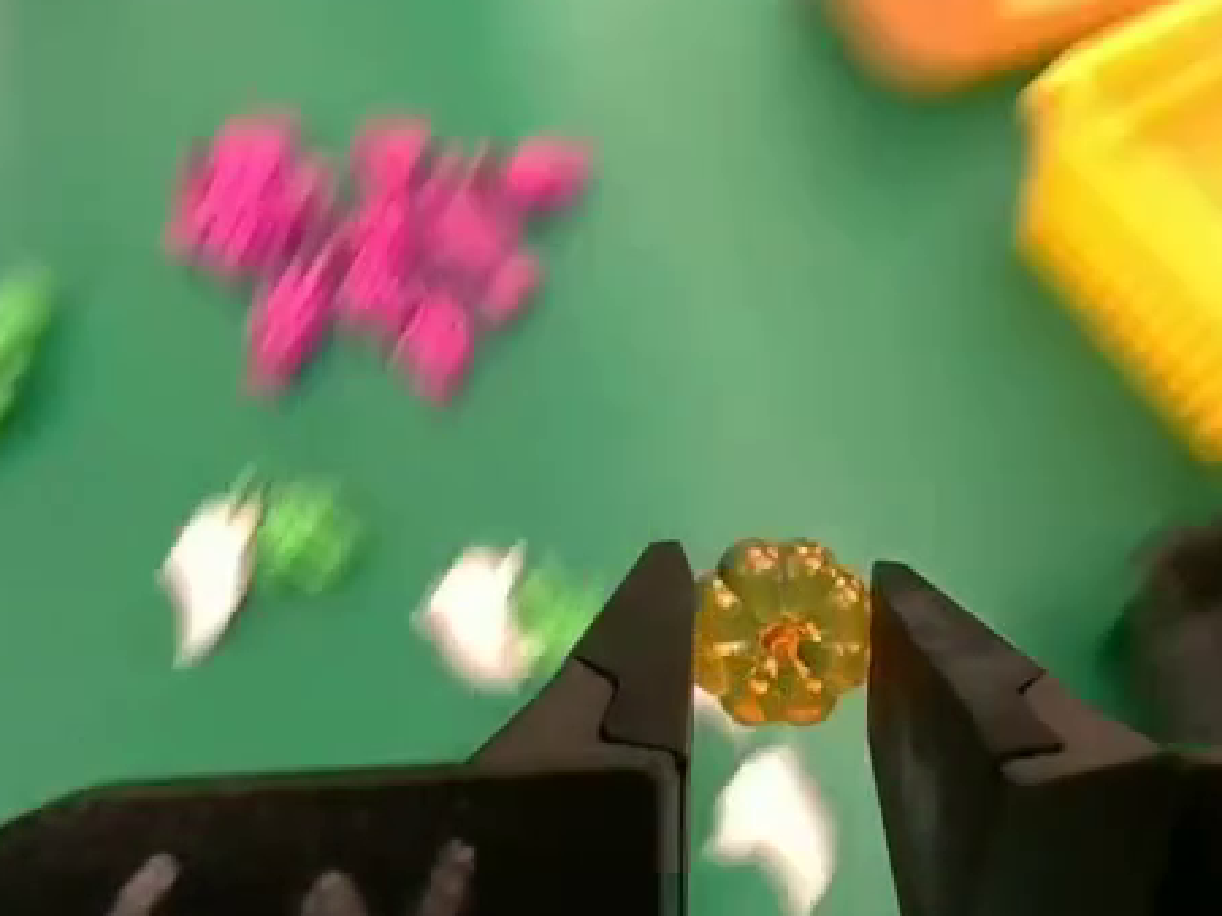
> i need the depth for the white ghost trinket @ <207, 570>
The white ghost trinket @ <207, 570> sits about 0.217 metres away.
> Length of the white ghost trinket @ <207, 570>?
It measures roughly 0.038 metres.
